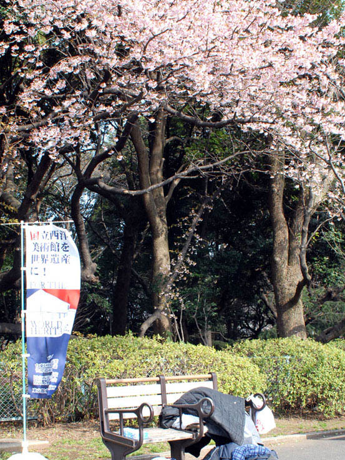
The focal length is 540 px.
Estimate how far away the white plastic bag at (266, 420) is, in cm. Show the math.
Edges: (258, 410), (268, 433)
Actual size ≈ 28.6 cm
Apparent size = sqrt((268 - 258)^2 + (433 - 410)^2) = 25 px
Distance from the camera = focal length * actual size / apparent size = 540 * 28.6 / 25 = 617.8 cm
